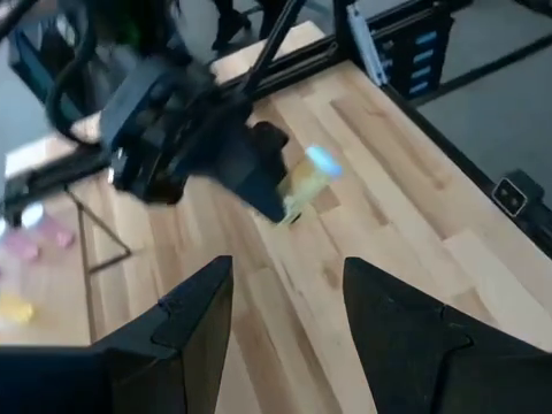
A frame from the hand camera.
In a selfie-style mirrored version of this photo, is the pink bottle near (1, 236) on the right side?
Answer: yes
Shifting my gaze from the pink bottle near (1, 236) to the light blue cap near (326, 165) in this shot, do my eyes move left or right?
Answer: right
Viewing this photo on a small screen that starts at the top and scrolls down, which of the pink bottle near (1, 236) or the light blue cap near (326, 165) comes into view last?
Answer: the pink bottle
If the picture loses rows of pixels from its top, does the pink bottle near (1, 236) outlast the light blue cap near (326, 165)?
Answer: yes
